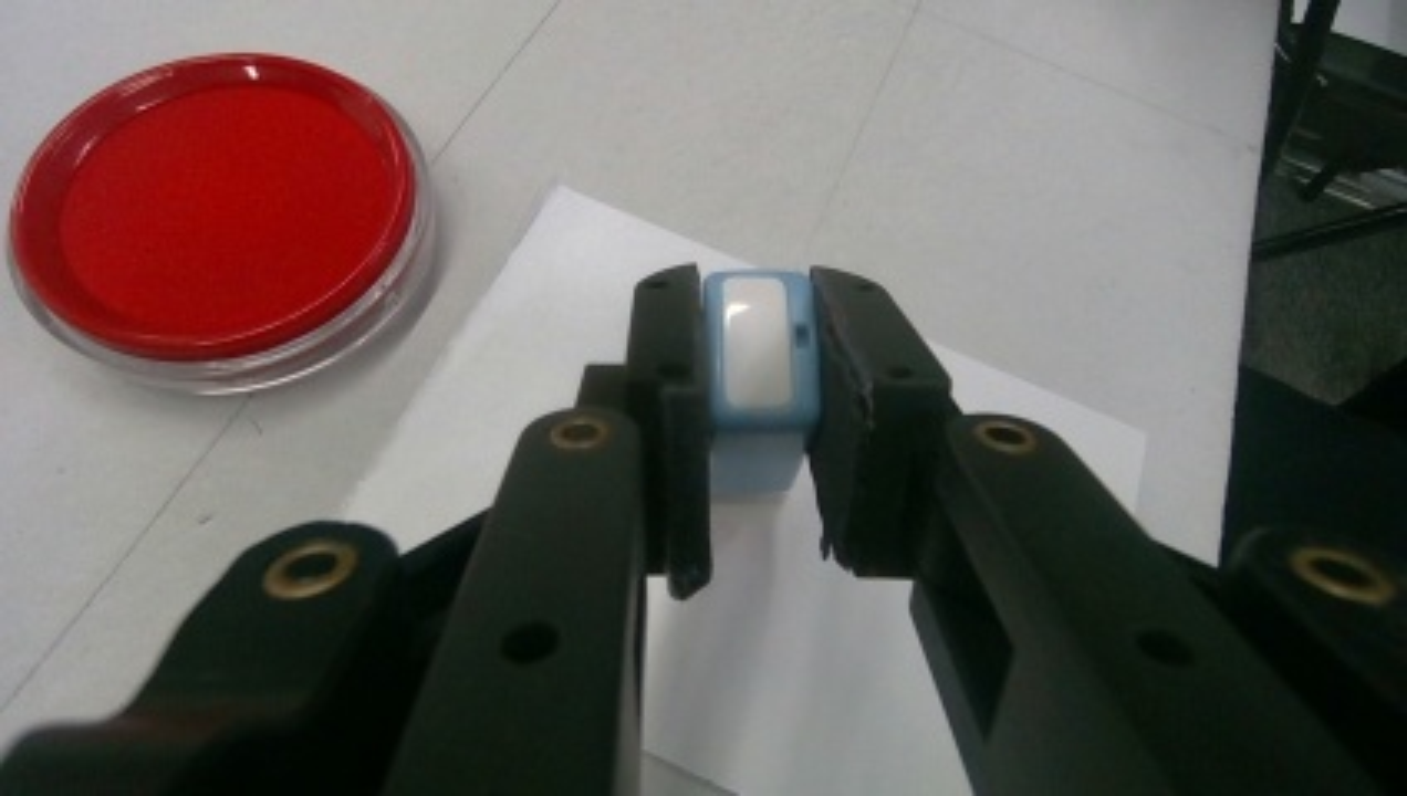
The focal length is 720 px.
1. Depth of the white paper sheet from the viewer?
approximately 13.7 centimeters
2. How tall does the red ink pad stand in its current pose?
approximately 1.5 centimeters
